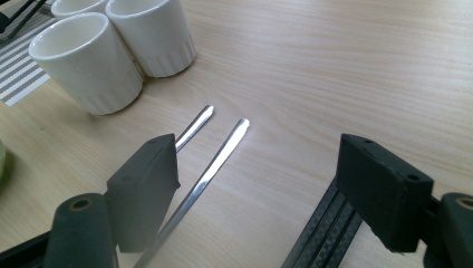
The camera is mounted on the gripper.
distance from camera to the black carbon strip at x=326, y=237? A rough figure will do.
5 inches
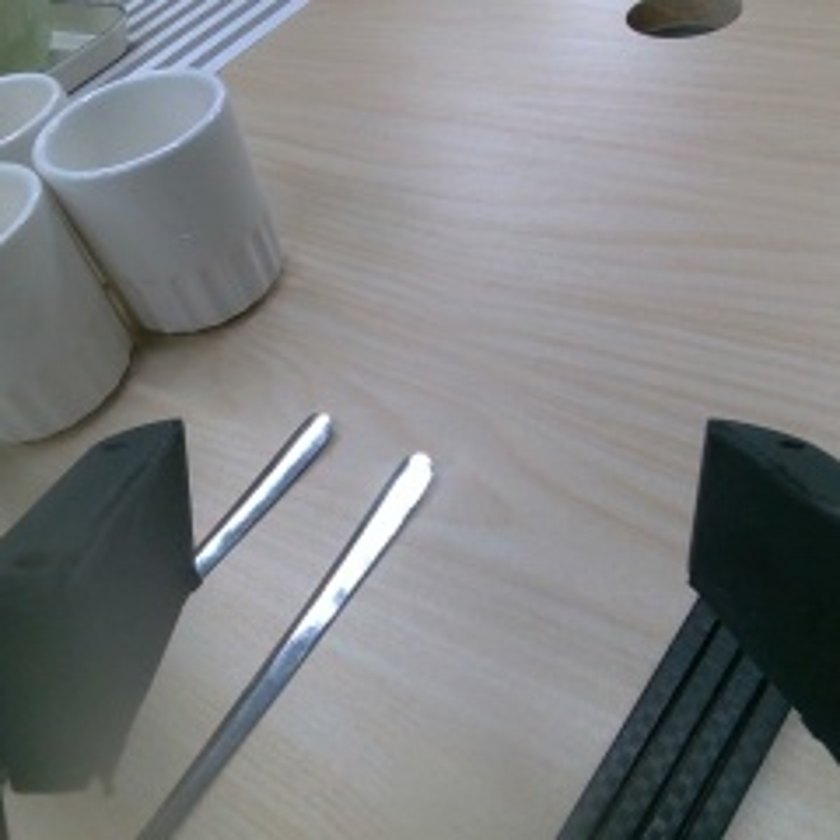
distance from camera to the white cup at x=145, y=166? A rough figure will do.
8 inches
